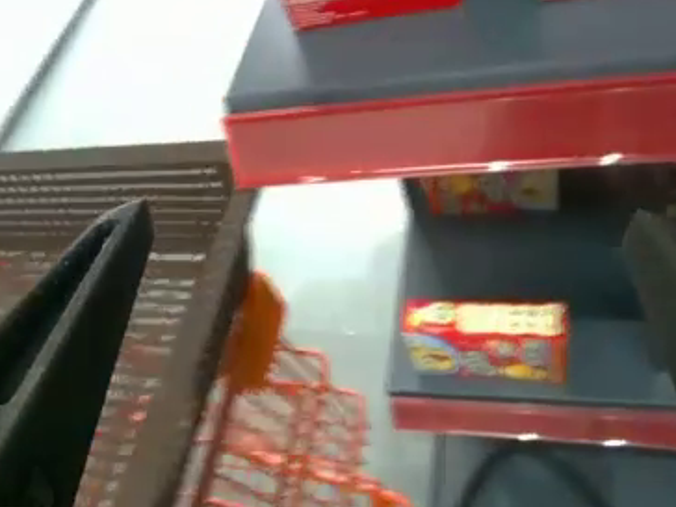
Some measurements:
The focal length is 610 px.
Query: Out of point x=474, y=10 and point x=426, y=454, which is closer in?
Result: Point x=474, y=10 and point x=426, y=454 differ in depth, and the closer of them is point x=474, y=10.
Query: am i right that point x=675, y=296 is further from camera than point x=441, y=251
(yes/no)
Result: no
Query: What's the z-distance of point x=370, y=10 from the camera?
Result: Point x=370, y=10 appears at a camera distance of 333 millimeters.
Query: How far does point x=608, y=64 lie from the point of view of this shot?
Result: The depth of point x=608, y=64 is 270 millimeters.
